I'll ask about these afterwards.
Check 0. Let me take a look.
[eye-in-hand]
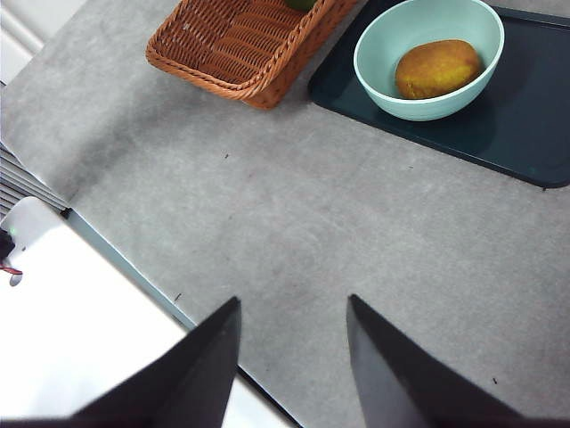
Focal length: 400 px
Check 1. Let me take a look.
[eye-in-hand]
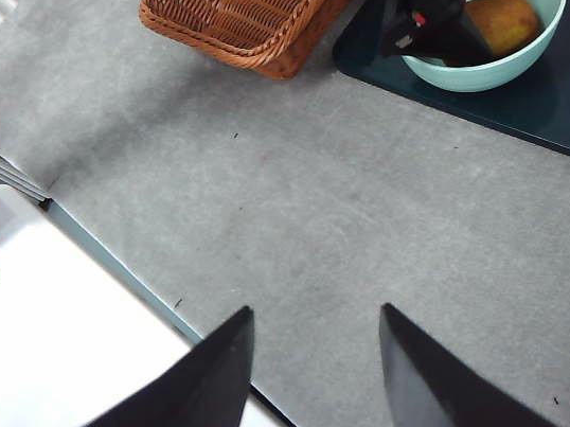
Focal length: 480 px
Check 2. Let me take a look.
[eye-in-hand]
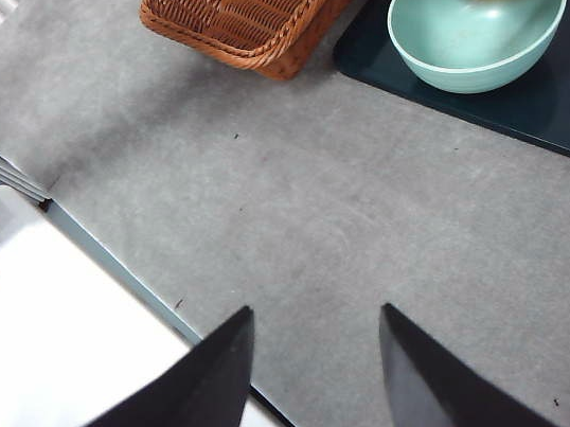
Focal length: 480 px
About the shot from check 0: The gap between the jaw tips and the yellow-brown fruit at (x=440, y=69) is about 11.4 inches.
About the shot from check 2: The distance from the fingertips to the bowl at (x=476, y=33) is 13.5 inches.
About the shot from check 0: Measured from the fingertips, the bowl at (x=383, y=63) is 13.0 inches away.
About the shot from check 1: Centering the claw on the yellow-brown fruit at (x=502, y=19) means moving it 5.1 inches to the right and 2.9 inches up.
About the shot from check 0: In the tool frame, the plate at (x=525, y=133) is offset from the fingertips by 7.6 inches to the right, 0.5 inches up and 9.1 inches forward.
